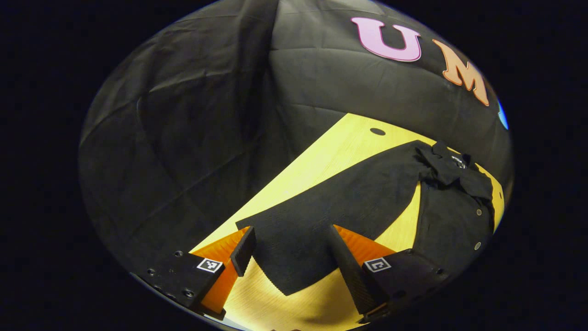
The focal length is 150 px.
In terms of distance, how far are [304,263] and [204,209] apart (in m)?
0.517

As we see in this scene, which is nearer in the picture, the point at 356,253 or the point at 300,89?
the point at 356,253

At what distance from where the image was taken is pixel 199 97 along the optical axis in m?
0.339

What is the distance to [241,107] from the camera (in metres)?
0.501

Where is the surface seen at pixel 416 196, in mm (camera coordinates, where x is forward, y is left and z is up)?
(177, -208, -56)

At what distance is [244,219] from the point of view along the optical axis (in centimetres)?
16.6

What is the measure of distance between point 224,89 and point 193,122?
17.4 cm

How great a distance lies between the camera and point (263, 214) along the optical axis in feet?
0.561

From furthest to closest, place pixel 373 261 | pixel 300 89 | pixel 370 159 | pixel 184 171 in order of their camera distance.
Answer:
pixel 300 89 → pixel 184 171 → pixel 370 159 → pixel 373 261

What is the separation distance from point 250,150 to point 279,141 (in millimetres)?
188

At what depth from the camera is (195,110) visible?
34.8 cm

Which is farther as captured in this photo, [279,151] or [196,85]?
[279,151]

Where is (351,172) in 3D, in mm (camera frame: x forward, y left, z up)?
(228, -96, -9)

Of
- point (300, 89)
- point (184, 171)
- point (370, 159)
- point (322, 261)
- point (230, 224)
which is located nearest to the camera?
point (322, 261)

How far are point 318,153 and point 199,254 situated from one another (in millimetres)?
264

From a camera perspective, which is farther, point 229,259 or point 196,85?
point 196,85

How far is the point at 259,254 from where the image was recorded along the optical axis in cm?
12.5

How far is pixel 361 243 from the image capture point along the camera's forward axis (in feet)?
0.303

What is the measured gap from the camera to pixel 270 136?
68.1 cm

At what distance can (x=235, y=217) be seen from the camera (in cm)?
16.8

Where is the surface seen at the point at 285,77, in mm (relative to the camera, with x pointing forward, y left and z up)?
(560, 39, 472)

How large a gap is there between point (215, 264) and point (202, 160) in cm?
46.9

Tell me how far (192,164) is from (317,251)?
468 millimetres
